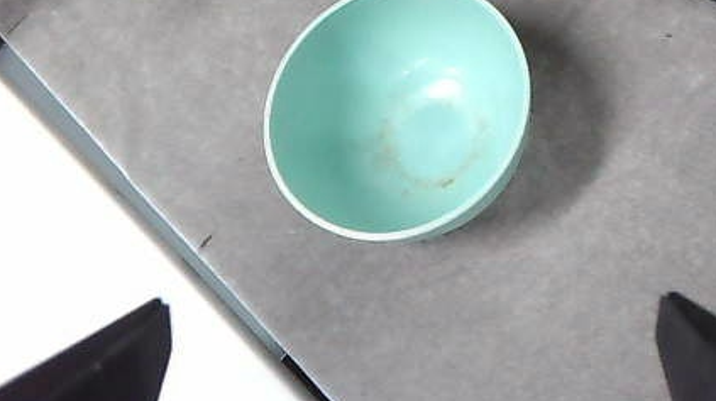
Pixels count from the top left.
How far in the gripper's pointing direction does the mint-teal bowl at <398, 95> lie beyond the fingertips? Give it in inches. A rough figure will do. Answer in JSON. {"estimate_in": 10}
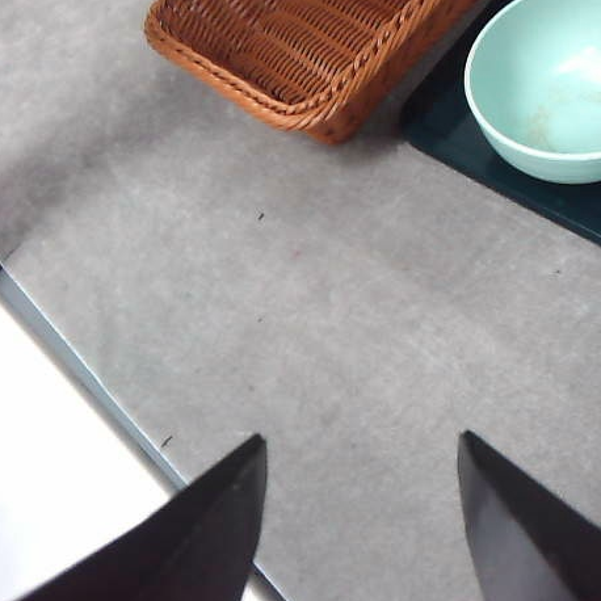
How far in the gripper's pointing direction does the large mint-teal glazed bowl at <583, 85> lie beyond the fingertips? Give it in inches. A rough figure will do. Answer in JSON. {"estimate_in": 11}
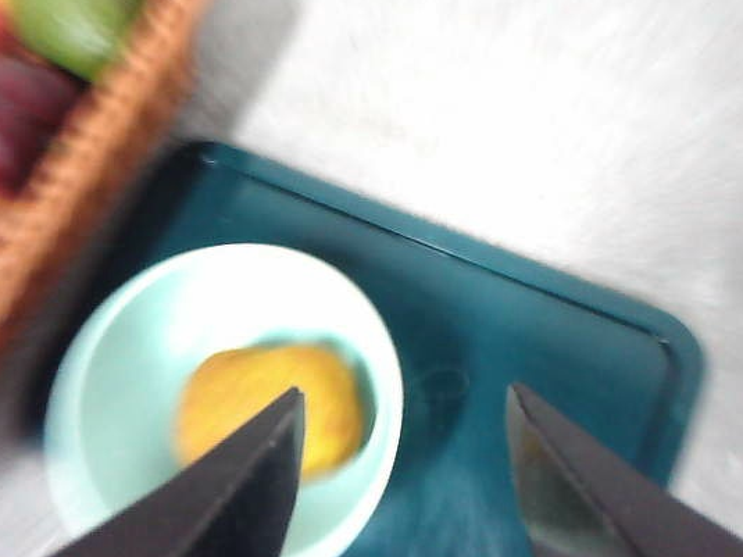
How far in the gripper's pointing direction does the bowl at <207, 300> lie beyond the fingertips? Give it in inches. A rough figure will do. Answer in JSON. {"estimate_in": 5}
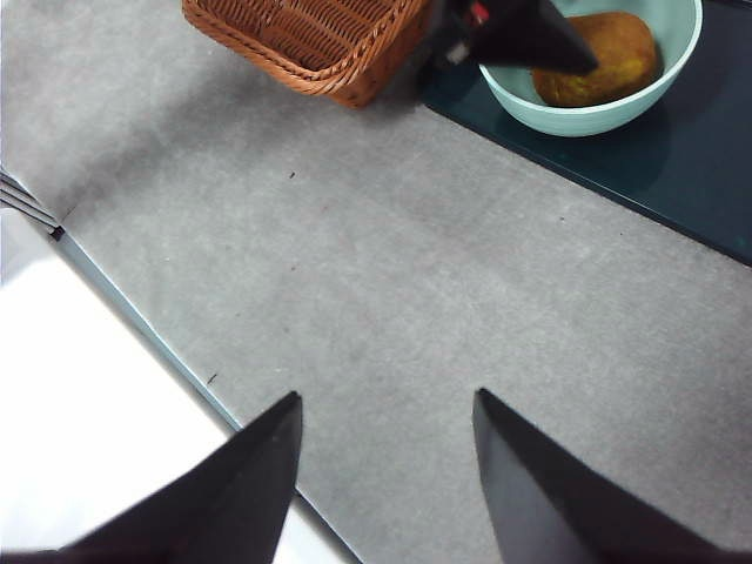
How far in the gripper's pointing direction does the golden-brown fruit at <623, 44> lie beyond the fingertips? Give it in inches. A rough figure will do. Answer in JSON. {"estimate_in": 9}
